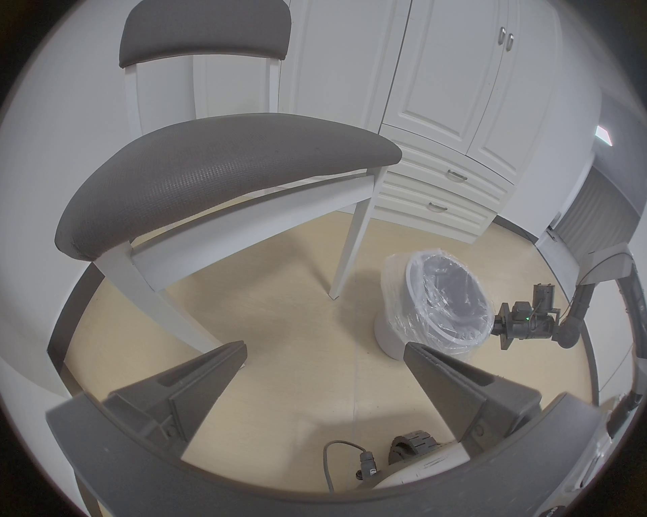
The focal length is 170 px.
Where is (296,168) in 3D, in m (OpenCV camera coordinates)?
(-0.019, -0.066, 0.117)

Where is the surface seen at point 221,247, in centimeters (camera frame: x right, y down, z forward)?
(-8.8, -1.1, 13.8)

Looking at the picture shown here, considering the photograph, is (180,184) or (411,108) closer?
(180,184)

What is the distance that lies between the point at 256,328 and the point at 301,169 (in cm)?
44.0

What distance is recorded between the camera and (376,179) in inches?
10.21

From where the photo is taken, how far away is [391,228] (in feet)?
2.80

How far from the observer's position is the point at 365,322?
497 millimetres

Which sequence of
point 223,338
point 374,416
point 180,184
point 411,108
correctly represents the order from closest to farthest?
point 180,184
point 374,416
point 223,338
point 411,108

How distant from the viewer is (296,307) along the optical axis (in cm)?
49.9

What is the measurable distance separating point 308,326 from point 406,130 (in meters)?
0.78

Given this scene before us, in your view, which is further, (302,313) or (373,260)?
(373,260)

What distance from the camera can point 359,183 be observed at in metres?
0.24

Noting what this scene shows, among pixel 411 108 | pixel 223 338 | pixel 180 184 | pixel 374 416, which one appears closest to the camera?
pixel 180 184

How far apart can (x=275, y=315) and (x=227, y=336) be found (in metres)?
0.14

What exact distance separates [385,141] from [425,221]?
79.1cm

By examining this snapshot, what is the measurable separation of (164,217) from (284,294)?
1.540 ft

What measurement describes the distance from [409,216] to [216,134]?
2.978ft

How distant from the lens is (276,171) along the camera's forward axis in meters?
0.11

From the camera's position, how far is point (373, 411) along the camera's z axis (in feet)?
1.09

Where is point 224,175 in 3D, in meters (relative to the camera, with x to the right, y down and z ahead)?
(-0.057, -0.049, 0.086)

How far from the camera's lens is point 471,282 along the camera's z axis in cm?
34.2

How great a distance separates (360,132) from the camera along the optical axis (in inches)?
8.55

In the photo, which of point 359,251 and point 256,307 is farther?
point 359,251
